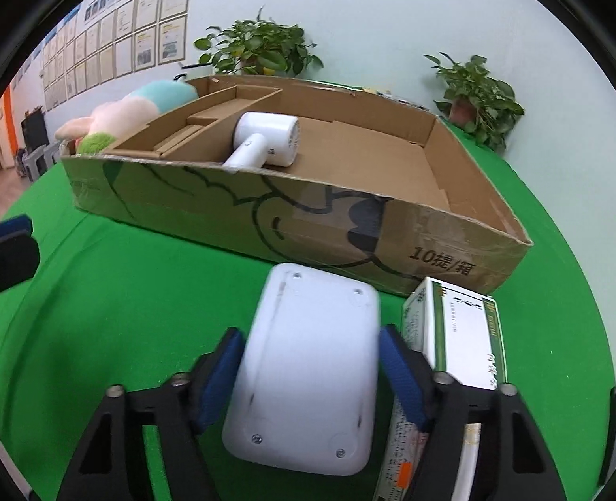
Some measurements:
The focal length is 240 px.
The camera is separated from the surface at (x=305, y=463) by 73 millimetres.
From where the picture was taken, the surface at (x=306, y=337) is about 112 millimetres away.
Of the surface at (x=367, y=133) and the surface at (x=494, y=354), the more distant from the viewpoint is the surface at (x=367, y=133).
The camera sees the surface at (x=253, y=117) at a depth of 219 millimetres.
The surface at (x=208, y=412) has a depth from the camera of 64 millimetres.
